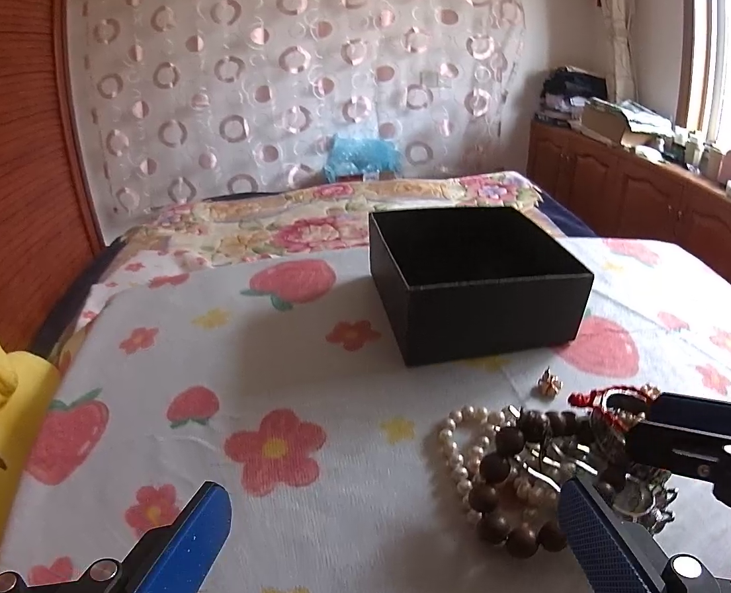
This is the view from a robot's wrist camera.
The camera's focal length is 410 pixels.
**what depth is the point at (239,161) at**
The camera is 197.0 cm from the point at (239,161).

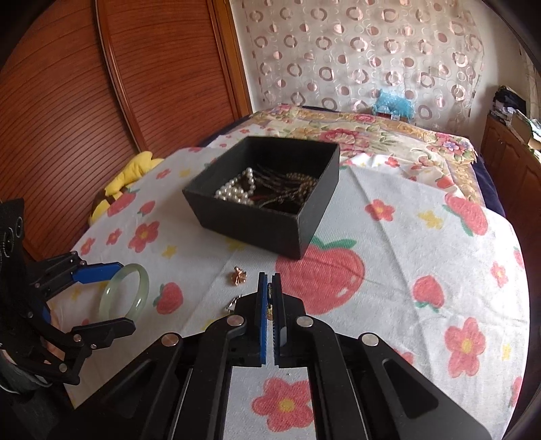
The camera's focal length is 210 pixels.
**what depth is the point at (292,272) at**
The camera is 17.9 cm from the point at (292,272).

